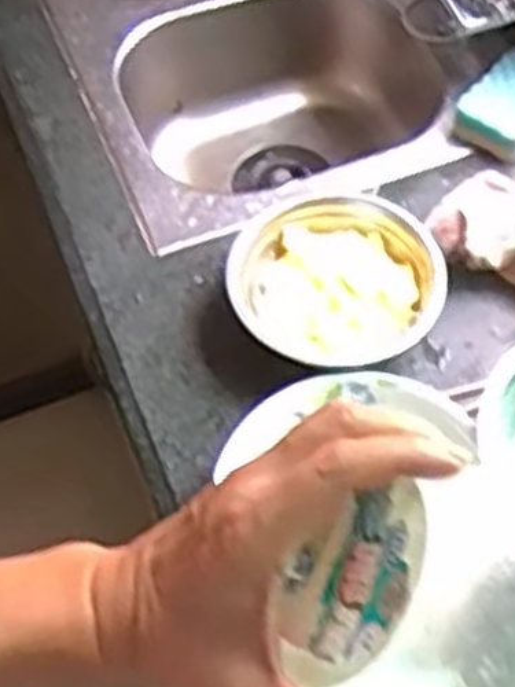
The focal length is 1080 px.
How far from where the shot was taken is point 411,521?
0.41 metres

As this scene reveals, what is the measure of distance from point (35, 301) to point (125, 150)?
0.59 metres

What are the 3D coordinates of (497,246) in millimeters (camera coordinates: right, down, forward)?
(200, -81, 882)

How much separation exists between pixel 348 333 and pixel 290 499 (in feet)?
1.50

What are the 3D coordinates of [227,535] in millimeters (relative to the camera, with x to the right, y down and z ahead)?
(-11, 72, 415)

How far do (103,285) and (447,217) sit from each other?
0.30 meters

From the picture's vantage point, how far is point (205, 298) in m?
0.90

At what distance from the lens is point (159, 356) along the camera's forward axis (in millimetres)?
879

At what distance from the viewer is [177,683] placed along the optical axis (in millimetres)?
430

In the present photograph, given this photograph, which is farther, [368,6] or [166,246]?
[368,6]

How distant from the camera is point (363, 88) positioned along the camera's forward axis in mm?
1207

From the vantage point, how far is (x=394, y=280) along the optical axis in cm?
87.9

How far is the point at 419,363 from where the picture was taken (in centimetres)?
86.2

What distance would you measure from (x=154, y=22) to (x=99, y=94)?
0.13 m

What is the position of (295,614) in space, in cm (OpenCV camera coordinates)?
(1.6, 10.9, 44.3)

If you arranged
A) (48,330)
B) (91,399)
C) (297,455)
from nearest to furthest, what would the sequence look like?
(297,455)
(48,330)
(91,399)

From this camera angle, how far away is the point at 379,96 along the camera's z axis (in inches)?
47.97

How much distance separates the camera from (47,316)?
160.2 cm

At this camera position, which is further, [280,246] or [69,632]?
[280,246]

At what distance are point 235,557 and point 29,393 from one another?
1423 mm

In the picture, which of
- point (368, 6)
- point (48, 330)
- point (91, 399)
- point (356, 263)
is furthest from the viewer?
point (91, 399)

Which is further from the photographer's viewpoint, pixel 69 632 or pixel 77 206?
pixel 77 206

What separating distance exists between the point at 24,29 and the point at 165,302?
362 mm
